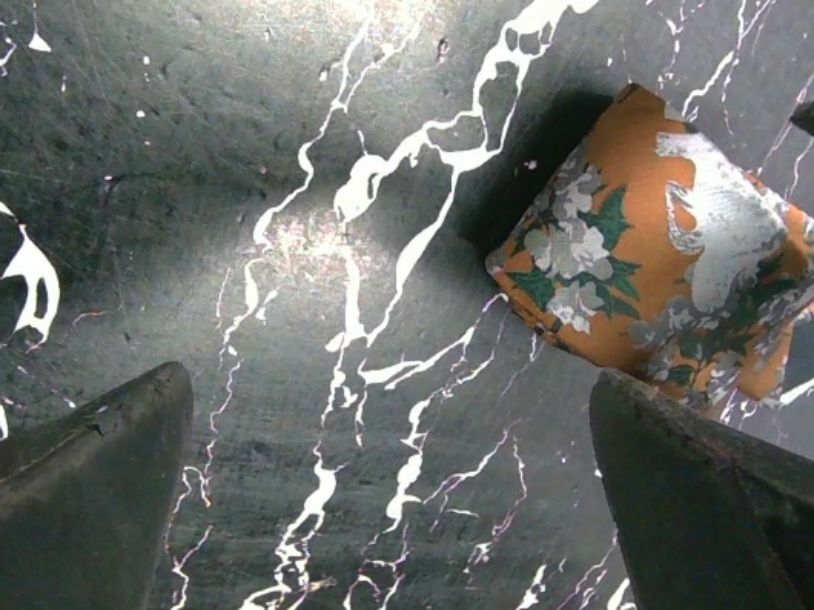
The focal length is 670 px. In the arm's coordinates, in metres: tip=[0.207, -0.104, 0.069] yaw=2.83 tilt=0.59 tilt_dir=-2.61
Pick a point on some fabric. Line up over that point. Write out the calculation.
Fabric: pixel (662, 266)
Spot straight below the gripper: (313, 284)
Offset right in the image ~ 0.081 m
Offset up in the image ~ 0.012 m
Image right, in the arm's axes = (cos(yaw), sin(yaw)) = (cos(2.83), sin(2.83)) = (-0.952, 0.307)
Image up, in the arm's axes = (-sin(yaw), cos(yaw)) = (-0.307, -0.952)
Move = offset right * image right + offset up * image up = 0.081 * (-0.952, 0.307) + 0.012 * (-0.307, -0.952) = (-0.081, 0.013) m
Goal = tip + move = (0.207, -0.104) + (-0.081, 0.013) = (0.126, -0.091) m
Distance to move = sqrt((-0.081)**2 + 0.013**2) = 0.082 m
Lined up before the move (within 0.02 m)? 0.082 >= 0.02, so no
